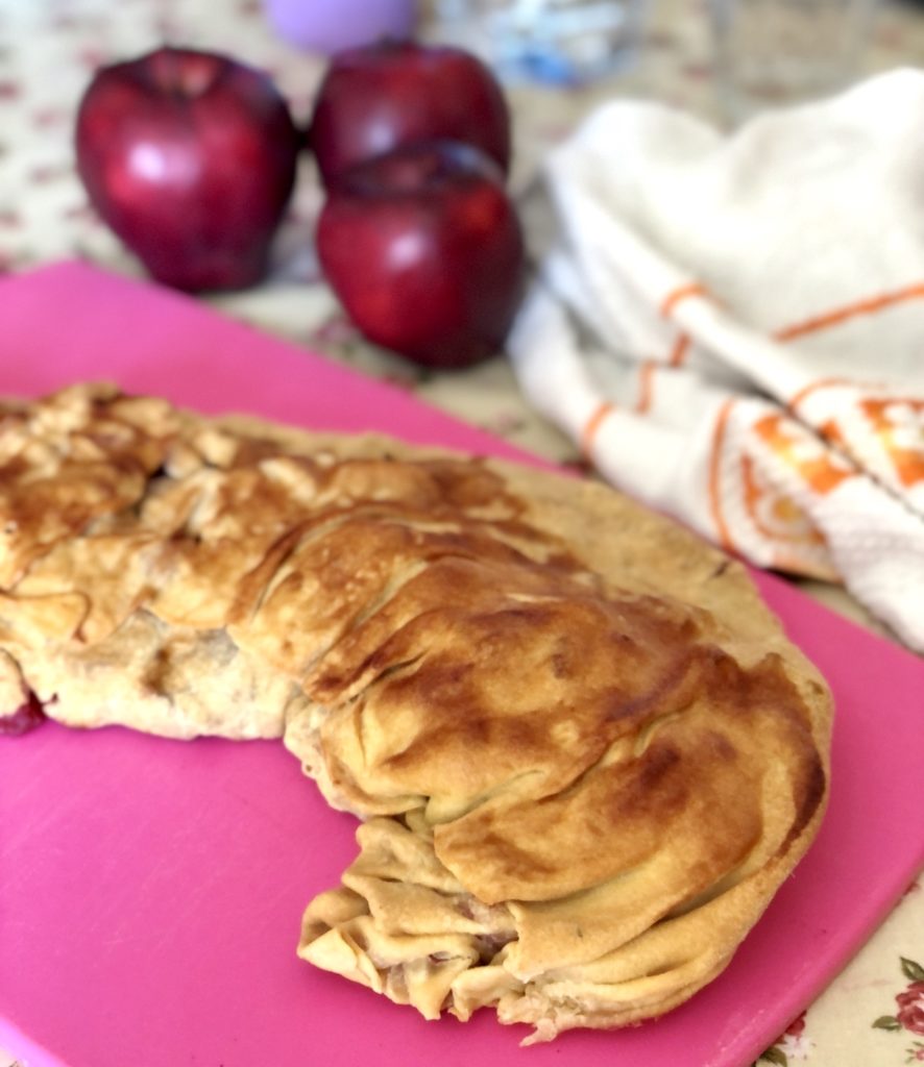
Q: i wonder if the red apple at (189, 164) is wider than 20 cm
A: no
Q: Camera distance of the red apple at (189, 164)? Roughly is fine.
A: Seen from the camera, the red apple at (189, 164) lies at a depth of 63 cm.
